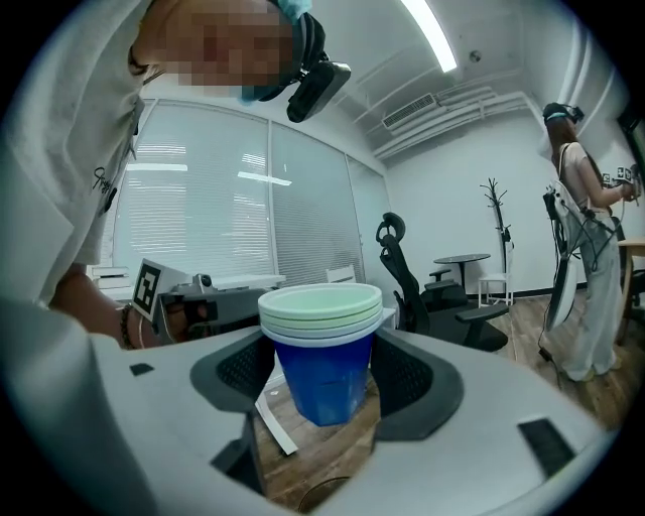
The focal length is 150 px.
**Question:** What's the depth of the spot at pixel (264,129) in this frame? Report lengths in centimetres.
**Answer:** 117.5 centimetres, roughly.

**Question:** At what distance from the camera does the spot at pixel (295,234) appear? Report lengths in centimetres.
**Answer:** It's 125.4 centimetres away.

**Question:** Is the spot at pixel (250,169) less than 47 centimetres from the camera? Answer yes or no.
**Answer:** No.

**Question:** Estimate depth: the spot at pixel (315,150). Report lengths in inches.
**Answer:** It's 61.4 inches away.

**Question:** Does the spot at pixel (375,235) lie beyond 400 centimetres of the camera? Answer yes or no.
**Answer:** No.

